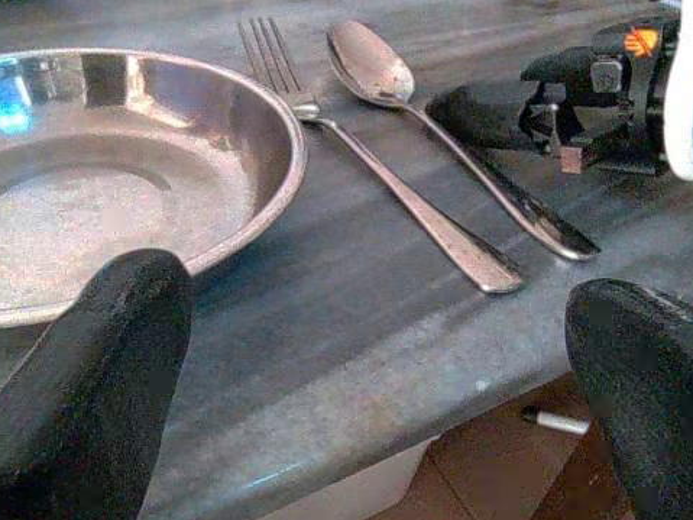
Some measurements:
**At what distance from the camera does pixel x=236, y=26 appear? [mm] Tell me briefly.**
Maybe 359 mm.

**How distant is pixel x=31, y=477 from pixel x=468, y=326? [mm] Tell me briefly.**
Close to 144 mm.

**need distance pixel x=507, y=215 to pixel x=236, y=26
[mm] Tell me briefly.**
That's roughly 225 mm.

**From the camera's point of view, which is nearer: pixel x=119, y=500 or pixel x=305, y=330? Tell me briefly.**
Pixel x=119, y=500 is nearer.

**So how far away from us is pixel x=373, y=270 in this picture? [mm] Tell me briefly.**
Pixel x=373, y=270 sits about 197 mm away.

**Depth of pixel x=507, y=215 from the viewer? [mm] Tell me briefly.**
It's about 227 mm away.

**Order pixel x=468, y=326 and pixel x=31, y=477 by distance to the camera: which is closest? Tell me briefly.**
Looks like pixel x=31, y=477.

